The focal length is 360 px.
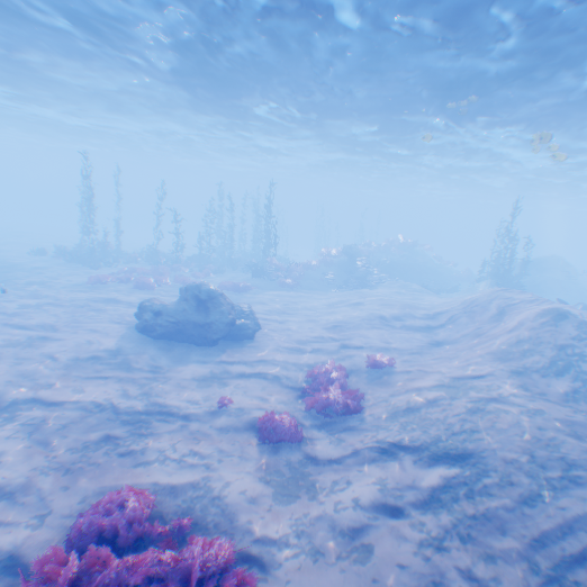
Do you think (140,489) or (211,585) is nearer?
(211,585)

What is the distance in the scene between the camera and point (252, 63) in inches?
705

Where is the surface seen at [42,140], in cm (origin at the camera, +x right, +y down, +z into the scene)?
(-3688, -2266, 5538)

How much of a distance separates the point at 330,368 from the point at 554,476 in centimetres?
693

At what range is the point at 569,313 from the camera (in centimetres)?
1224

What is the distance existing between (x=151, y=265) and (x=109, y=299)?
1140 cm

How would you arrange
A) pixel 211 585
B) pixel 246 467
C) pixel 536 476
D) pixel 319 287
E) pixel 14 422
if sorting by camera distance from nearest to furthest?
1. pixel 211 585
2. pixel 536 476
3. pixel 246 467
4. pixel 14 422
5. pixel 319 287

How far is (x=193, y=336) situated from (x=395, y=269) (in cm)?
2478

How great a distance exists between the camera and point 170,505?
691 cm

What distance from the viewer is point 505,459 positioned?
6911mm

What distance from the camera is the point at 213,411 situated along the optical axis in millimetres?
10221

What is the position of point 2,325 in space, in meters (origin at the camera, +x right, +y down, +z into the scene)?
(-11.68, 1.30, 15.27)

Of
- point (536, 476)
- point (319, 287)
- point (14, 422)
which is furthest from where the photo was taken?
point (319, 287)

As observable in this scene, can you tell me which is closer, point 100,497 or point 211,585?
point 211,585

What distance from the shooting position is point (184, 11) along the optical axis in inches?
549

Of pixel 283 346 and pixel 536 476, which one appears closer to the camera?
pixel 536 476

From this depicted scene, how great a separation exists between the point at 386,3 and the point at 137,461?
15.1 metres

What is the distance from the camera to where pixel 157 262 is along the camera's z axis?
33239 millimetres

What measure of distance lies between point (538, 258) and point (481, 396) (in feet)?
109

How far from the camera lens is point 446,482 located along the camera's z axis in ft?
22.4

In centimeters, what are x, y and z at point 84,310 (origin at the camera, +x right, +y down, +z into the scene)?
(-1007, 85, 1813)

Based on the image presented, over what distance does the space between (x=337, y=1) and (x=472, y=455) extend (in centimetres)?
1412

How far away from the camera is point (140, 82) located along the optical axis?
23085 millimetres
